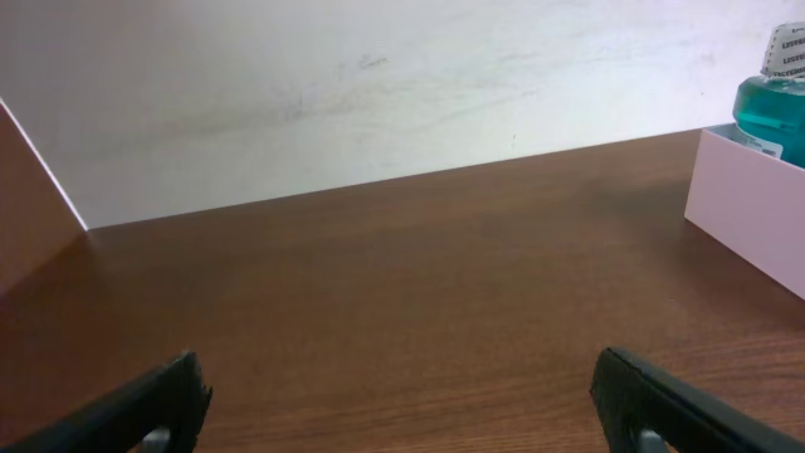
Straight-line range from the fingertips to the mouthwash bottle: 38.0cm.
